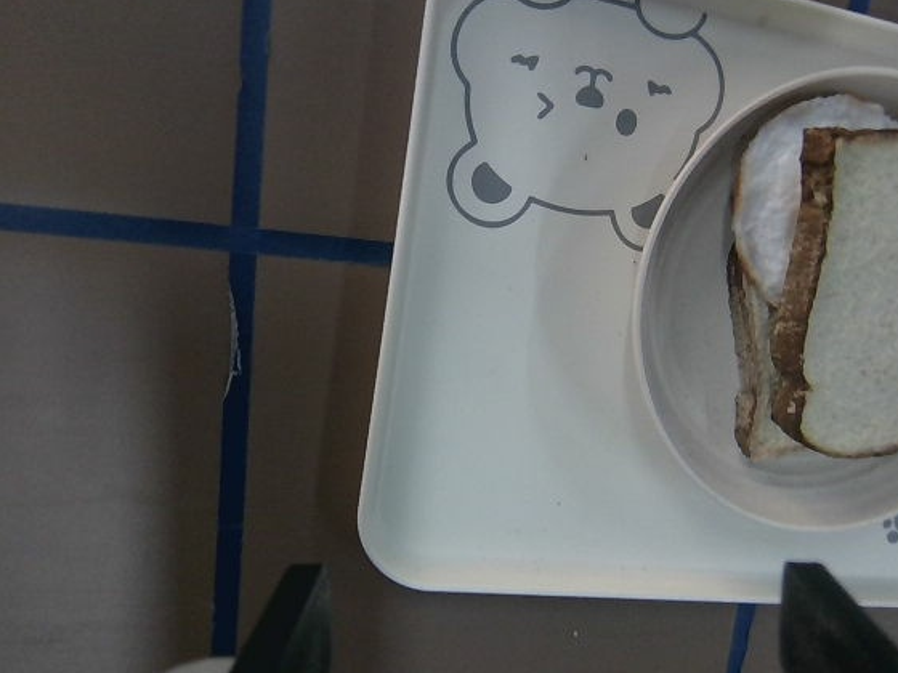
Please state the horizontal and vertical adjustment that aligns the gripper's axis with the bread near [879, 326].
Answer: 143 millimetres to the right, then 39 millimetres up
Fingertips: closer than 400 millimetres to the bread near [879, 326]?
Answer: yes
